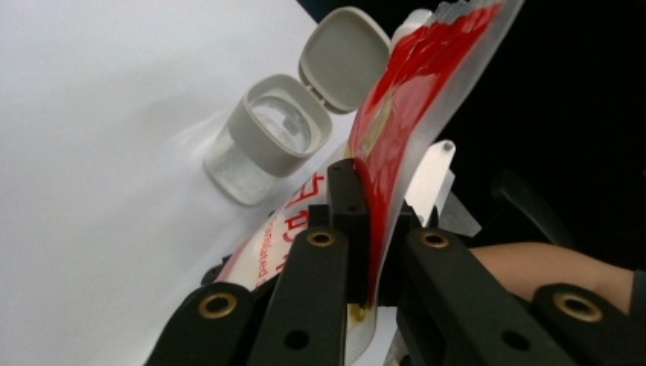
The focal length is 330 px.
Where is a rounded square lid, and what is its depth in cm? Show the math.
Pixel: (343, 57)
Endpoints: (319, 92), (372, 19)
Span in pixels = √((372 - 319)² + (92 - 19)²) = 90 px
Real span ≈ 7.7 cm
Distance from the camera = focal length × real span / span in pixels = 330 × 7.7 / 90 = 28.2 cm
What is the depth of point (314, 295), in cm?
6.2
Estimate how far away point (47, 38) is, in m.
0.289
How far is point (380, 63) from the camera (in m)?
0.271
